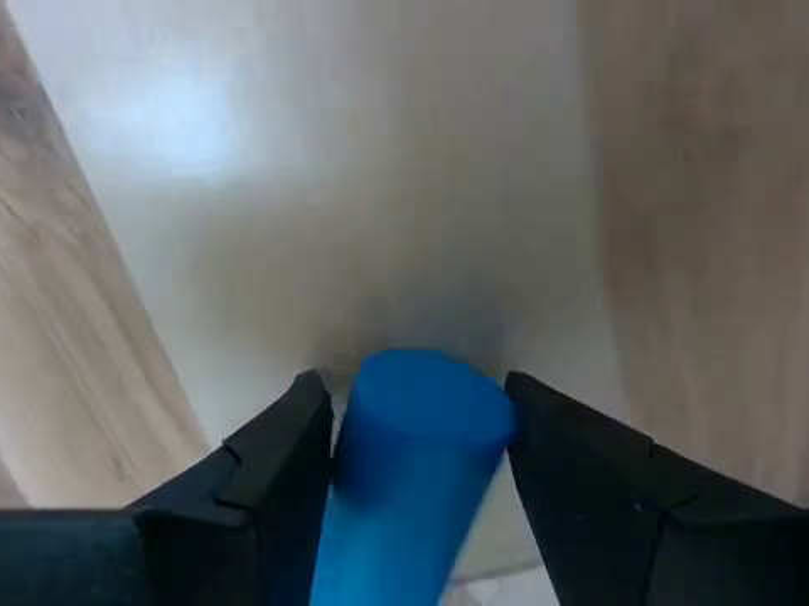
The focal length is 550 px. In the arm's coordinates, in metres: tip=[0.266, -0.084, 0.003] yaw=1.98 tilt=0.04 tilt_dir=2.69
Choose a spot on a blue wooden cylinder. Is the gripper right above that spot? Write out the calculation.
Blue wooden cylinder: pixel (410, 455)
Going straight down, the gripper lands at: (416, 403)
Error right in the picture ≈ -0.004 m
Error up in the picture ≈ 0.004 m
Picture right, in the arm's axes = (cos(yaw), sin(yaw)) = (cos(1.98), sin(1.98)) = (-0.398, 0.917)
Picture up, in the arm's axes = (-sin(yaw), cos(yaw)) = (-0.917, -0.398)
Move = error right × picture right + error up × picture up = -0.004 × (-0.398, 0.917) + 0.004 × (-0.917, -0.398) = (-0.002, -0.005) m
Goal = tip + move = (0.266, -0.084) + (-0.002, -0.005) = (0.264, -0.089) m
Distance to move = √((-0.002)² + (-0.005)²) = 0.005 m
Lined up (within 0.02 m)? 0.005 < 0.02, so yes
